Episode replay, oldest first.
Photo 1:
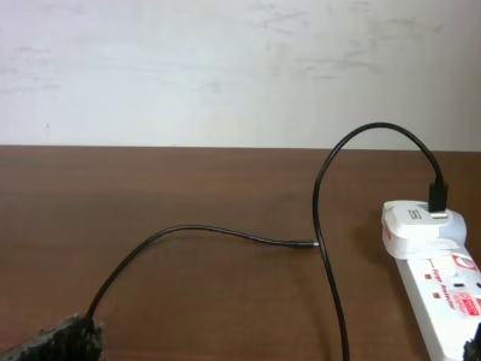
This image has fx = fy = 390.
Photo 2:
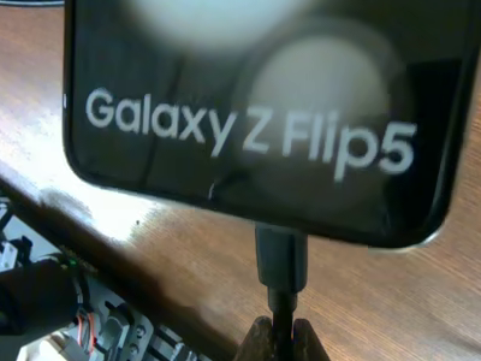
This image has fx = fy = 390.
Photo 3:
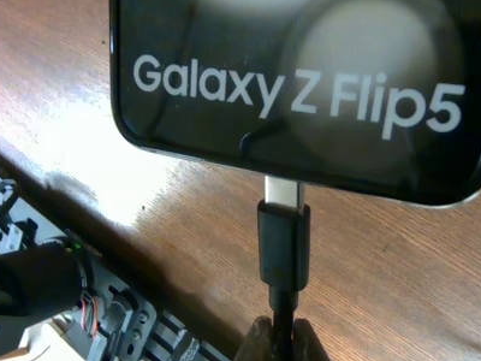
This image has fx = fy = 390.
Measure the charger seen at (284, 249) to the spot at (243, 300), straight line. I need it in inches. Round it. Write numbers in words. ten inches
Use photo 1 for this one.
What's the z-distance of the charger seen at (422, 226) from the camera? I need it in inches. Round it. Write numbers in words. thirteen inches
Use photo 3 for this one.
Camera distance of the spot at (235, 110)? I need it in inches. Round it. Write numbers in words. three inches
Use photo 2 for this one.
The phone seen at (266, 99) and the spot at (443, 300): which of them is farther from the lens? the spot at (443, 300)
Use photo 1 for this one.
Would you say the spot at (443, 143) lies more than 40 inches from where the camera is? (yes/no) no
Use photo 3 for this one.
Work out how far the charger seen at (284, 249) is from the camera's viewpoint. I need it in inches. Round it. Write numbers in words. three inches
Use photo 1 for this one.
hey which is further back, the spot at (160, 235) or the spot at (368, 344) the spot at (160, 235)
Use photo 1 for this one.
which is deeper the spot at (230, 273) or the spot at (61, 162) the spot at (61, 162)
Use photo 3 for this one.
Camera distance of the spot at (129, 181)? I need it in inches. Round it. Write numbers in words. fourteen inches
